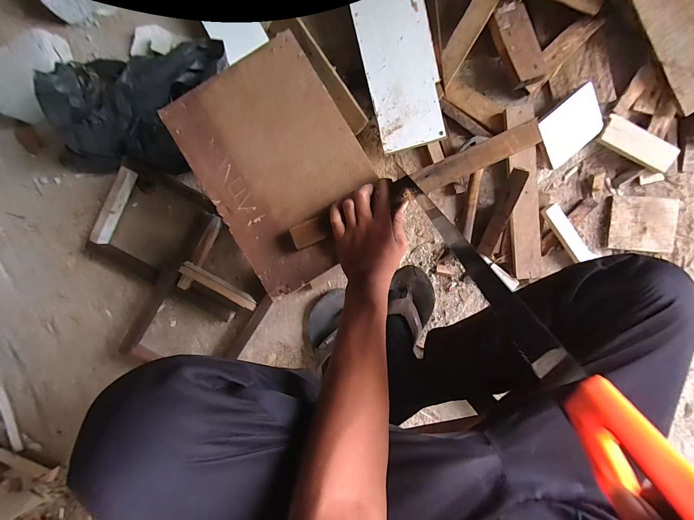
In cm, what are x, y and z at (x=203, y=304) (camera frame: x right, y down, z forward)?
(-30.7, 9.4, 64.2)

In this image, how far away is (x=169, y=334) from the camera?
0.665m

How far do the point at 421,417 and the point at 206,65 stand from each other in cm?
88.5

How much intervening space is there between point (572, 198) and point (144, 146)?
0.940m

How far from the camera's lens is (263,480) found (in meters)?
0.251

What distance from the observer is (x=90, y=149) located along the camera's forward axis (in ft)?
1.935

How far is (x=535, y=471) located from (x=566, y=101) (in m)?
0.654

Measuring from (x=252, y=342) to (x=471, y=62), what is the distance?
0.753 m

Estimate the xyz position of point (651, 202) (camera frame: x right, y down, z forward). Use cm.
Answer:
(64.6, -12.3, 63.5)

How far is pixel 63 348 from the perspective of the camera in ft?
2.212

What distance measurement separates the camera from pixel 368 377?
296mm

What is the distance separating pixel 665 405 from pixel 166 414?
529mm

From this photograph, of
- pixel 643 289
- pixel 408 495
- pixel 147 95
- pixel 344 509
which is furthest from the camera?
pixel 147 95

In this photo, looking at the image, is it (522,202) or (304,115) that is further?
(522,202)

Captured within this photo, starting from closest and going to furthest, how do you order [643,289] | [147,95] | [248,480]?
1. [248,480]
2. [643,289]
3. [147,95]

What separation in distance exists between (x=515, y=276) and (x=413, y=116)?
39.6cm

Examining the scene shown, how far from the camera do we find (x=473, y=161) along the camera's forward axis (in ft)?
1.309

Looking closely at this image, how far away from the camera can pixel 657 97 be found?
599 mm

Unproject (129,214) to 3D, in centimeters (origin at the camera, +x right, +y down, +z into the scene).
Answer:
(-47.5, -10.0, 65.7)

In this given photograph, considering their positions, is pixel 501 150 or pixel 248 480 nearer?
pixel 248 480

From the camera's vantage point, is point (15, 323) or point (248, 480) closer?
point (248, 480)

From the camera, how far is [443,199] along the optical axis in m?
0.636

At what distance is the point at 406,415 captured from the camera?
1.823 feet
